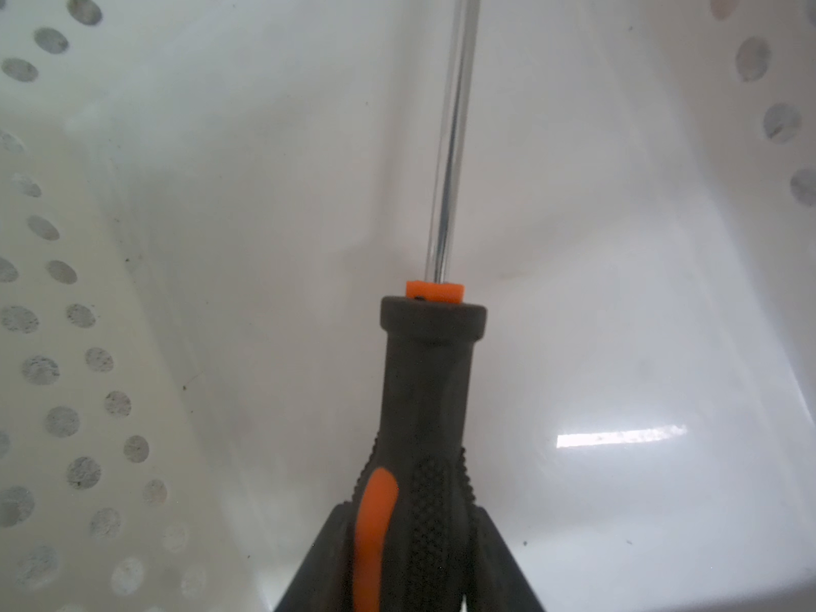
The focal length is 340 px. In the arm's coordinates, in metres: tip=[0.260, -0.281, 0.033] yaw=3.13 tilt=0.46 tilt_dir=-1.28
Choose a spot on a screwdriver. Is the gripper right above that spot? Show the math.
Screwdriver: at (409, 549)
Spot straight below the gripper: (410, 505)
Offset right in the image ≈ 0.004 m
Offset up in the image ≈ 0.004 m
Image right, in the arm's axes = (cos(yaw), sin(yaw)) = (cos(3.13), sin(3.13)) = (-1.000, 0.012)
Image up, in the arm's axes = (-sin(yaw), cos(yaw)) = (-0.012, -1.000)
Move = offset right × image right + offset up × image up = 0.004 × (-1.000, 0.012) + 0.004 × (-0.012, -1.000) = (-0.004, -0.004) m
Goal = tip + move = (0.260, -0.281) + (-0.004, -0.004) = (0.256, -0.285) m
Distance to move = √((-0.004)² + (-0.004)²) = 0.006 m
Lined up (within 0.02 m)? 0.006 < 0.02, so yes
